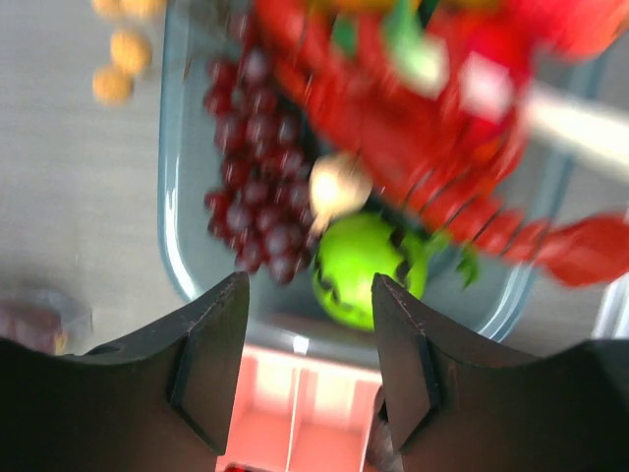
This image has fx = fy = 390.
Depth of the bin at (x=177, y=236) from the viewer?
10.7 in
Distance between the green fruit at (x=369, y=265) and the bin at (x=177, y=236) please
5.4 in
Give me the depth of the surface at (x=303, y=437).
13.7 in
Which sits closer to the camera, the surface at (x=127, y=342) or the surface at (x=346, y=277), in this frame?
the surface at (x=127, y=342)
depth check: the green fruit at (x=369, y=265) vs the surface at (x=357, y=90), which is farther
the green fruit at (x=369, y=265)
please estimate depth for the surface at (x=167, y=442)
2.8 in
